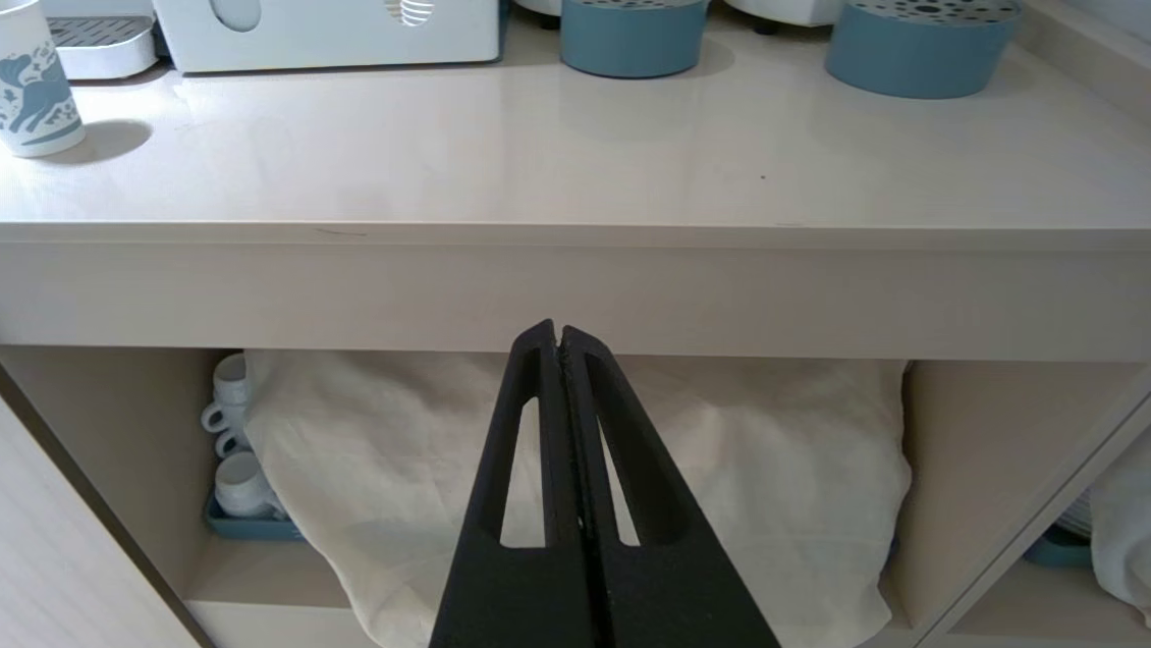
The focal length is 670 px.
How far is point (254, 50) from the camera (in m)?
0.56
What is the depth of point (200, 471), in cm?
77.5
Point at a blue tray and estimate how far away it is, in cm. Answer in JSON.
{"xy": [235, 528], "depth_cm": 78.4}
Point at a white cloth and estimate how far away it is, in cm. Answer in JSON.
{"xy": [366, 419], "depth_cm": 70.9}
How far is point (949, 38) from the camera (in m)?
0.46
